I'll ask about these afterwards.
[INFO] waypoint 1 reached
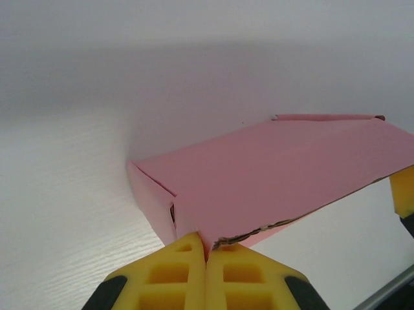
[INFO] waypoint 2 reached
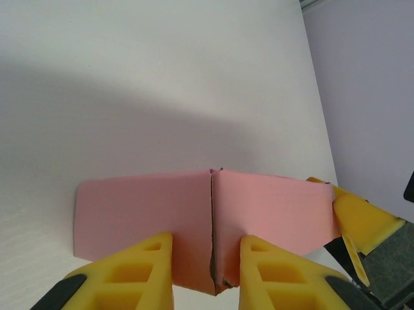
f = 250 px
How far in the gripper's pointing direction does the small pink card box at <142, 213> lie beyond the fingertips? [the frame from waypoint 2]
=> 14 millimeters
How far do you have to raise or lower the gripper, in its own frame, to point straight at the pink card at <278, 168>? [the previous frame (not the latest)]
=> 14 millimeters up
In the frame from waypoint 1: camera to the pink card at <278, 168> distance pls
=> 118 millimeters
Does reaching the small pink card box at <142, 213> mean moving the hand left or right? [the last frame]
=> left
